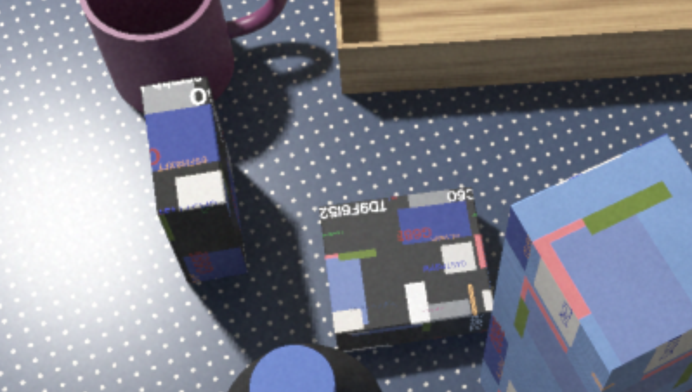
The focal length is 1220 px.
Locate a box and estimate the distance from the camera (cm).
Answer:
(193, 179), 57.7 cm

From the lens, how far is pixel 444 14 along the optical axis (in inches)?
28.01

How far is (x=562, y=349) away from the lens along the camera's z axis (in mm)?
443

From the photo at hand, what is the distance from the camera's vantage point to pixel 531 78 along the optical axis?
689mm

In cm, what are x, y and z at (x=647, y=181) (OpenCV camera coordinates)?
(10.8, -0.5, 42.9)

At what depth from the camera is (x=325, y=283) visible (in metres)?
0.65

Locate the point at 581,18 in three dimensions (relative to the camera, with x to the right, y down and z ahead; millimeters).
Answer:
(138, -105, 707)

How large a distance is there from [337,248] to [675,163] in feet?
0.76

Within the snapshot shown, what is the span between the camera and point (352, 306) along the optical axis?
1.996 feet

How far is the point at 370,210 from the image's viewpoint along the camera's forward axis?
0.63m

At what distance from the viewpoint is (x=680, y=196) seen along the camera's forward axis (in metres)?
0.43

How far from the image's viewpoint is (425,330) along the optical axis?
61.4 centimetres
